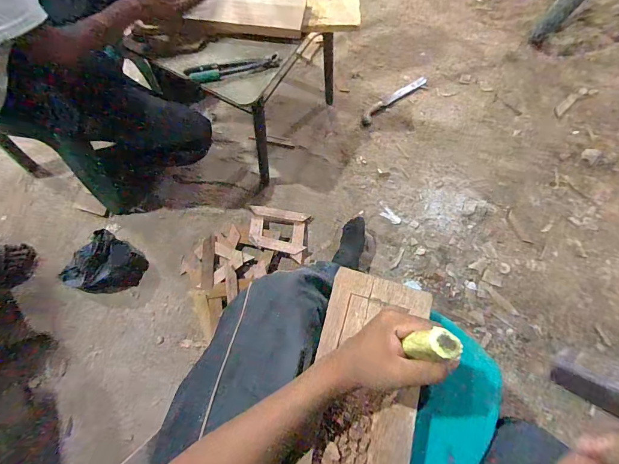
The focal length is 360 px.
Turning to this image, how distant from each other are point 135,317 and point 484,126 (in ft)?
4.489

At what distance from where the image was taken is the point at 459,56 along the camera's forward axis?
4.887 feet

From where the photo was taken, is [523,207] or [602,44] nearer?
[523,207]

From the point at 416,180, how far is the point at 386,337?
98.6cm

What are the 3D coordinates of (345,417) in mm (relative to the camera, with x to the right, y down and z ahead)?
(44, 241, 470)

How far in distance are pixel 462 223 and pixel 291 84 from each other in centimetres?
75.8

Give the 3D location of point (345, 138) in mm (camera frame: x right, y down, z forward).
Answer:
(121, -331, 1284)

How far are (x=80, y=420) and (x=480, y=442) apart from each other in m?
0.972

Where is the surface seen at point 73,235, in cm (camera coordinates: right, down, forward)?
(-80.2, 1.1, 114.8)

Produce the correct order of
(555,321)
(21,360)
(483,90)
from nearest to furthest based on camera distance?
(21,360), (555,321), (483,90)

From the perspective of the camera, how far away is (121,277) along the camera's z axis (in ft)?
3.453

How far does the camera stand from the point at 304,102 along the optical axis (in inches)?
52.08

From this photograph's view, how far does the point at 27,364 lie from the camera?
93.2 centimetres

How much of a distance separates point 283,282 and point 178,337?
0.587 m

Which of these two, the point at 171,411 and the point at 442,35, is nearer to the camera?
the point at 171,411

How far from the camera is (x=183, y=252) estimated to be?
1.086 meters

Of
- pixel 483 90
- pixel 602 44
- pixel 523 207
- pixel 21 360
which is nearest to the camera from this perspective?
pixel 21 360

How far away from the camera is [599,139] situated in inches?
52.79

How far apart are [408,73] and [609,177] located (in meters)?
0.773

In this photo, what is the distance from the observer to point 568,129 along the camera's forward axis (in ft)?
4.478

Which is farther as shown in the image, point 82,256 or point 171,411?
point 82,256

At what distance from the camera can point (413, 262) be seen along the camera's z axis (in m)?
1.146

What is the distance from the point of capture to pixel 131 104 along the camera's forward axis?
104.4 centimetres
